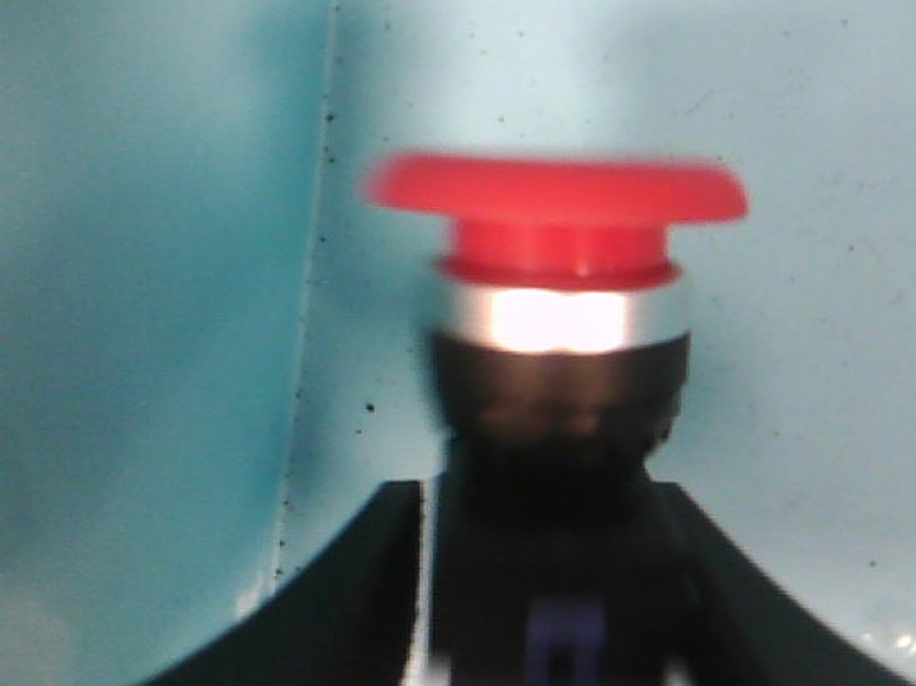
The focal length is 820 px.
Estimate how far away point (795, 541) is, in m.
0.15
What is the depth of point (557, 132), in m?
0.15
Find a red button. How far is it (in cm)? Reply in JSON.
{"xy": [568, 225], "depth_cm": 9.3}
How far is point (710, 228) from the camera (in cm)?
14.7
